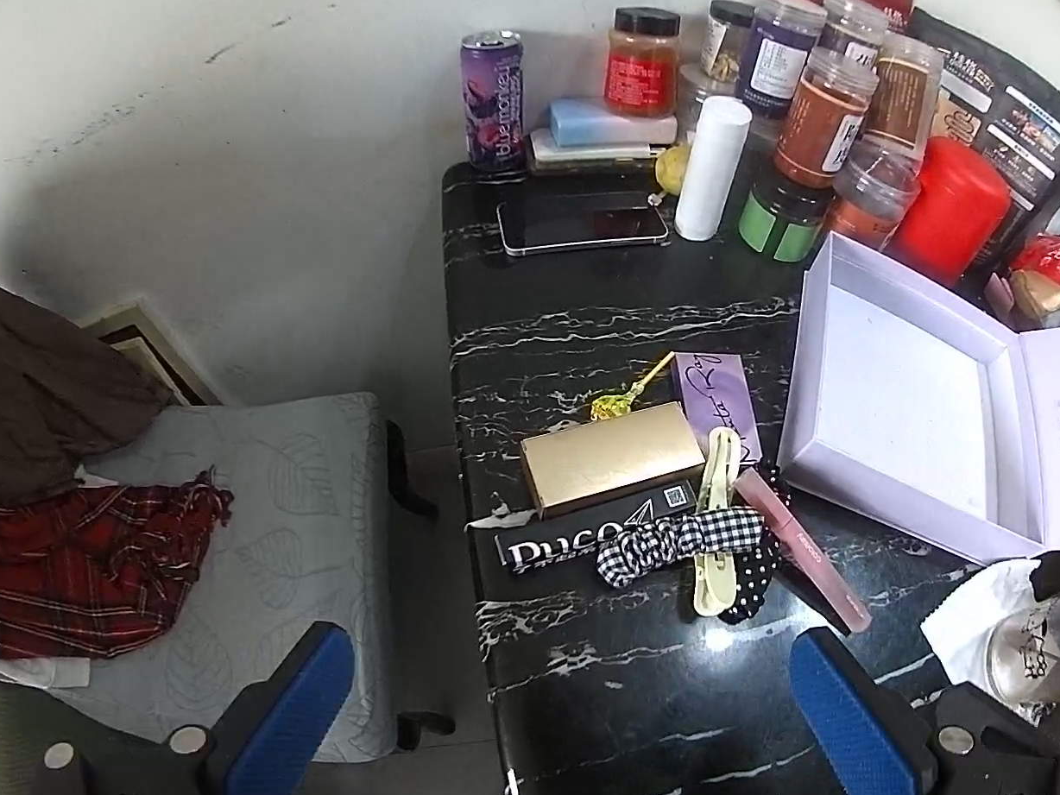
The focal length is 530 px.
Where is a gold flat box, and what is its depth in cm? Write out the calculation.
Location: (612, 470)
Edges: (528, 478), (691, 431)
Apparent span = sqrt((691 - 528)**2 + (478 - 431)**2) = 170 px
True span ~ 10.1 cm
Depth = focal length * true span / apparent span = 530 * 10.1 / 170 = 31.5 cm
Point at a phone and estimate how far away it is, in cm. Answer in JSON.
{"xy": [582, 226], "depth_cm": 42.6}
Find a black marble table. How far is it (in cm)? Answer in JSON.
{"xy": [654, 717], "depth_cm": 27.6}
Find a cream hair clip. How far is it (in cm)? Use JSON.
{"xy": [714, 585], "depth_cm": 27.9}
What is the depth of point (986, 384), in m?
0.39
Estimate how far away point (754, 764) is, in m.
0.26
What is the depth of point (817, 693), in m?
0.09
